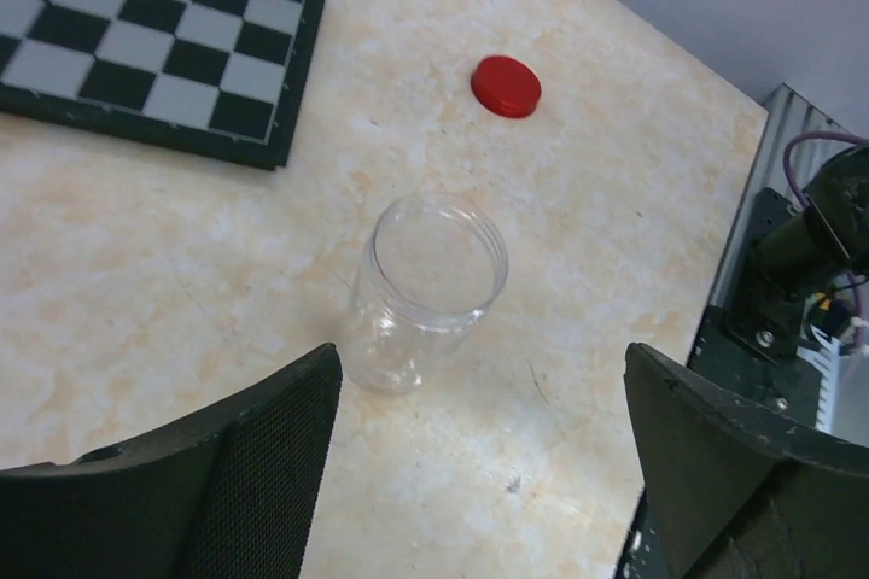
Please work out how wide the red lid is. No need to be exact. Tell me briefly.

roughly 6 cm

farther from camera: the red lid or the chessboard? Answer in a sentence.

The red lid is further.

